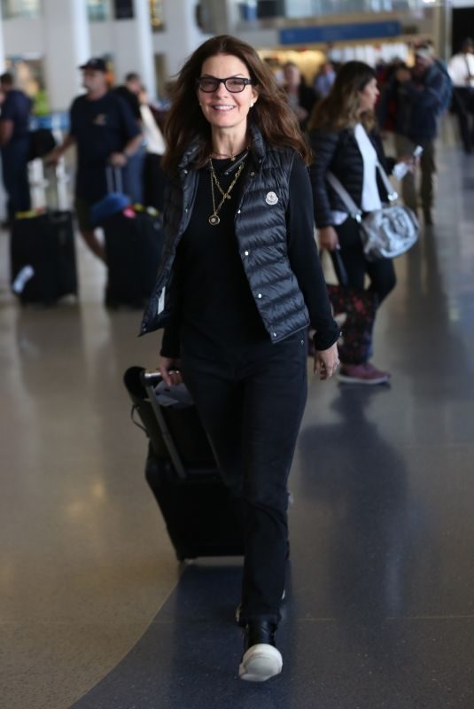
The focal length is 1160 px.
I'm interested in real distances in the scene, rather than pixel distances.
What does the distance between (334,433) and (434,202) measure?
965 centimetres

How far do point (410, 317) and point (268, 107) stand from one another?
5.12 metres

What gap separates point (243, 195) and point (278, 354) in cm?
47

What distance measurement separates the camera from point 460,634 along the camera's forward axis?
3506mm

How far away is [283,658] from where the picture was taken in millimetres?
3439

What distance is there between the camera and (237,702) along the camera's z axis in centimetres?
321

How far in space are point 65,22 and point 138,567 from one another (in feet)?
111

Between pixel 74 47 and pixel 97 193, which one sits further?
pixel 74 47

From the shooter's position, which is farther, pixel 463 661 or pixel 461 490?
pixel 461 490

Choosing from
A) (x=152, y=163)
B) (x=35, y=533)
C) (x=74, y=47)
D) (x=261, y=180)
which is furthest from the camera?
(x=74, y=47)

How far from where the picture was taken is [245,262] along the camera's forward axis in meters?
3.21

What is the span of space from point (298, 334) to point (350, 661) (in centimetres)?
97

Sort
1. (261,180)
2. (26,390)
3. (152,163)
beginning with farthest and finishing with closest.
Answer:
(152,163), (26,390), (261,180)

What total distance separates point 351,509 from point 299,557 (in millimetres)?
517

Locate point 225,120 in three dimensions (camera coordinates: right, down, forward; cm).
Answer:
(-3, -66, 327)

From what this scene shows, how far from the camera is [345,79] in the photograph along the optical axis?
616cm

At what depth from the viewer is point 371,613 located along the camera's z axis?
369cm

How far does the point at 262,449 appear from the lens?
10.9 ft

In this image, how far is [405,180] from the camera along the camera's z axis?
12.9 metres

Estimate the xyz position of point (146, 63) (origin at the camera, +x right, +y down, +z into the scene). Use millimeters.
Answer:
(-3570, -11499, 45938)

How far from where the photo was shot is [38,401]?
261 inches

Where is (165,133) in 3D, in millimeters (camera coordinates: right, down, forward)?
(-219, -673, 3541)

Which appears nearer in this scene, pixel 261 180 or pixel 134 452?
pixel 261 180
